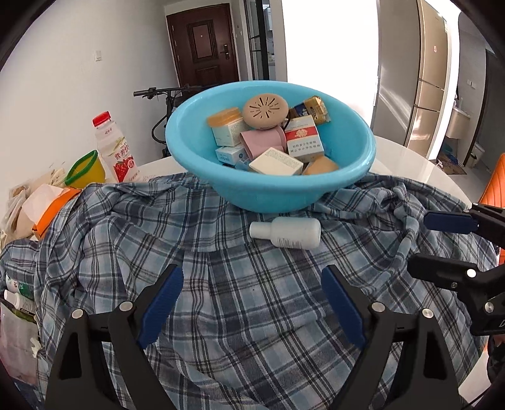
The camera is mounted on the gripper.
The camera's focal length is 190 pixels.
Which is nearer to the camera, would you say: the blue plaid shirt at column 240, row 284 or the tan round disc at column 266, row 109? -> blue plaid shirt
Tell me if the white bottle at column 286, row 233 would slide into a 2.1 cm opening without touching the sides. -> No.
Between the blue plaid shirt at column 240, row 284 and the light blue basin at column 275, row 192, how far is it? Report lengths in cm. Roughly is fine. Leave out the unit. -> 12
What distance is the bicycle at column 167, row 101 from the camera at? Report lengths in cm. Roughly is fine. Leave out the unit. -> 105
Of the light blue basin at column 275, row 192 and the white bottle at column 286, row 233, which one is farther from the camera? -> white bottle
Please tell me the depth of the red cap at column 101, row 119 as seen from the camera. Report lengths in cm. Roughly is fine. Leave out the unit. -> 26
